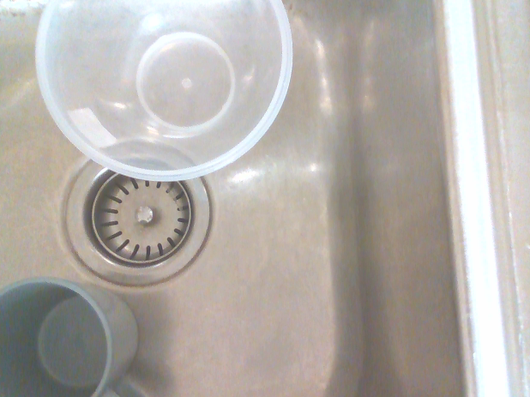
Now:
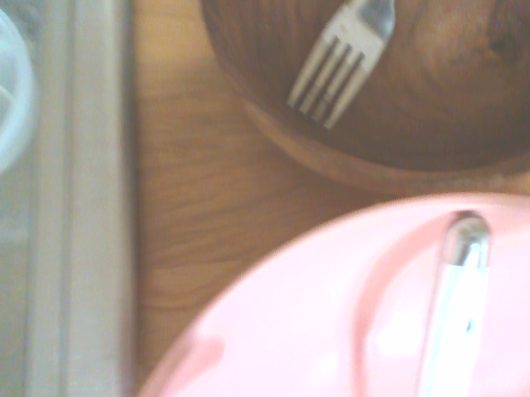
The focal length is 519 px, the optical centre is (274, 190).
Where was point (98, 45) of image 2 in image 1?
[514, 49]
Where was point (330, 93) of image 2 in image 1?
out of view
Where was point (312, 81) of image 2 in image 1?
out of view
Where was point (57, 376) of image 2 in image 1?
out of view
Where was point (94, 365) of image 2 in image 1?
out of view
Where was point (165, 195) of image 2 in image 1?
out of view
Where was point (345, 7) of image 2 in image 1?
out of view
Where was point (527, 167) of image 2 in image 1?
out of view
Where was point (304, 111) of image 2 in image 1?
out of view
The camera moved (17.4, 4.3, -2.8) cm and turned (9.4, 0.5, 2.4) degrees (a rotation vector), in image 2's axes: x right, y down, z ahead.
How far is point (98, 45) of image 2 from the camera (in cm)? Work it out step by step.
Same point in image 1: (514, 49)
Lens distortion: small
Corrected for the turn = (514, 49) rotated by (-9.4, -0.5, -2.4) degrees = (497, 128)
Shift in x = 497 - 98 = 399 px
Pixels from centre = 497 - 274 = 223 px
Depth = (focal length * move right - pixels from centre * move ahead) / shift = (519 * 17.4 - 223 * (-2.8)) / 399 = (9030.6 - (-624.4)) / 399 = 9655 / 399 = 24.2 cm
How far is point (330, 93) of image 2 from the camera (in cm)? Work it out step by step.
Same point in image 1: out of view, so can't triangulate
Depth by eye ~ 23.4 cm
